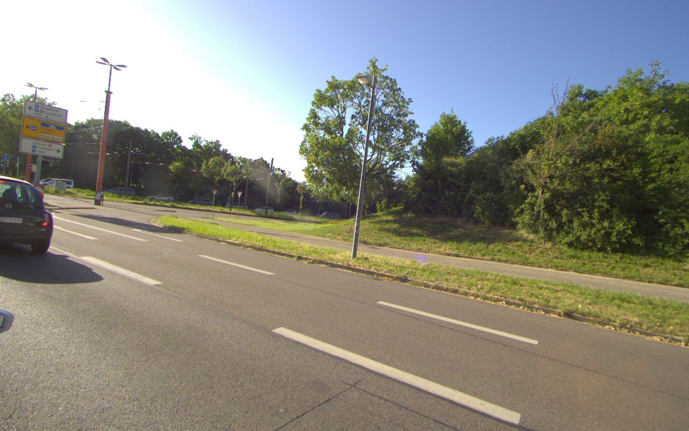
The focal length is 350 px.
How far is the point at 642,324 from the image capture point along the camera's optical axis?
24.1 ft

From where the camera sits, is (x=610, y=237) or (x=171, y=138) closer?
(x=610, y=237)

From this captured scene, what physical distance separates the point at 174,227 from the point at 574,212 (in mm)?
19498

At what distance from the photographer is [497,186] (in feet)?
68.8

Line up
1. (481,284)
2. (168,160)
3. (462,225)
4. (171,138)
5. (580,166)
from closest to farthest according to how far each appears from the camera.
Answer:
(481,284) < (580,166) < (462,225) < (168,160) < (171,138)

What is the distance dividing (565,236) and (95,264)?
17842mm

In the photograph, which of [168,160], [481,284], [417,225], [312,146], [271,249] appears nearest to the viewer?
[481,284]

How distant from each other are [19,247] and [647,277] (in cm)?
1909

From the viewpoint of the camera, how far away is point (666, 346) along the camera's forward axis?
6464mm

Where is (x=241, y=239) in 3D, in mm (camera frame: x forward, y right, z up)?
(14825, -4384, -583)

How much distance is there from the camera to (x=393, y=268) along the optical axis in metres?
11.3

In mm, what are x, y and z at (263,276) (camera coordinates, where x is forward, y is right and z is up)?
(8579, -1995, -1190)

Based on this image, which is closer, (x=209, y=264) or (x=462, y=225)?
(x=209, y=264)

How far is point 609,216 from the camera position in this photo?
15910mm

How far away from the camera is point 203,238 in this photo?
50.7 ft

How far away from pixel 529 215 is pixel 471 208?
151 inches

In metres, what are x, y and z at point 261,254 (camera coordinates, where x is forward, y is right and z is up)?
(12.71, -3.04, -1.01)

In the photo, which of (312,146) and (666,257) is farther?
(312,146)

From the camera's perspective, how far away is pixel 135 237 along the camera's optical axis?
42.9 feet

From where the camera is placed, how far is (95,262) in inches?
301

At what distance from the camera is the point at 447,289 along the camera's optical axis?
9.49m

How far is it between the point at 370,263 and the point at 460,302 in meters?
3.93

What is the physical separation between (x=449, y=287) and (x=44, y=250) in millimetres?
9628
